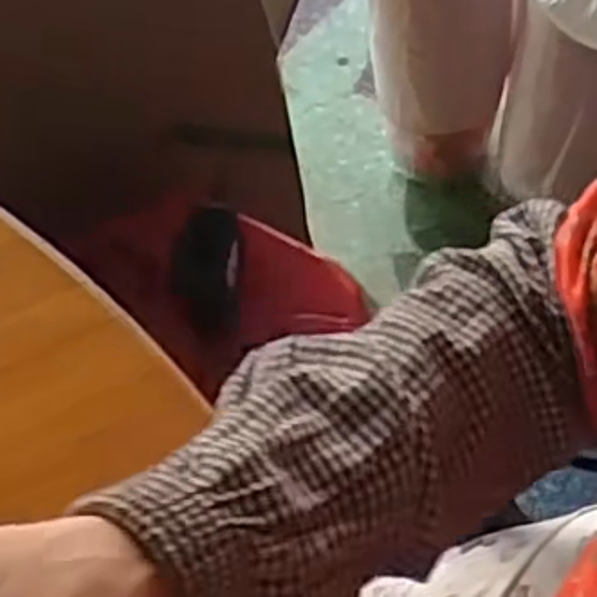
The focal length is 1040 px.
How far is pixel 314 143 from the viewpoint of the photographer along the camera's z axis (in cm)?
144.0

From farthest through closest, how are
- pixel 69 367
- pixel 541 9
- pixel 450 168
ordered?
pixel 450 168
pixel 541 9
pixel 69 367

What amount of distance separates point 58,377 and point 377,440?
19.8 cm

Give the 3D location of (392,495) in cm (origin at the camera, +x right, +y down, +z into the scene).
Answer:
(3.1, 6.4, 33.8)

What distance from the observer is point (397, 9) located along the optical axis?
1156 millimetres

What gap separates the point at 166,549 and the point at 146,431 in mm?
191

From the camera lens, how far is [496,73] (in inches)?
49.35

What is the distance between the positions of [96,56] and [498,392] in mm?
609

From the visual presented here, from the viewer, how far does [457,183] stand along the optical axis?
1.41 meters

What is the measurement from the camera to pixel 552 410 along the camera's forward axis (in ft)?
1.26

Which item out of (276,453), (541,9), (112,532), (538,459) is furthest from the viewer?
(541,9)

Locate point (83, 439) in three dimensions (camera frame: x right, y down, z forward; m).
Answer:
(-0.095, 0.062, 0.471)

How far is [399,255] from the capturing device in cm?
134.2

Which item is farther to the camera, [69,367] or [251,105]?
[251,105]

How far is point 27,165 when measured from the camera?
2.955 feet

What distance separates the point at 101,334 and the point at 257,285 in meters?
0.32

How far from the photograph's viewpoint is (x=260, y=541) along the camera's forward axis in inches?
11.80

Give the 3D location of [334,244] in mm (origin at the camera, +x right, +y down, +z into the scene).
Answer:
(47, -70, 1333)

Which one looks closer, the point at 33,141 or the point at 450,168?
the point at 33,141

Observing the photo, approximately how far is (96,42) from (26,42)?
0.06 m

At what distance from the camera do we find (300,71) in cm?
153.4

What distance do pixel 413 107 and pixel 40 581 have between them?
41.54 inches

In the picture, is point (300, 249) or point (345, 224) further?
point (345, 224)
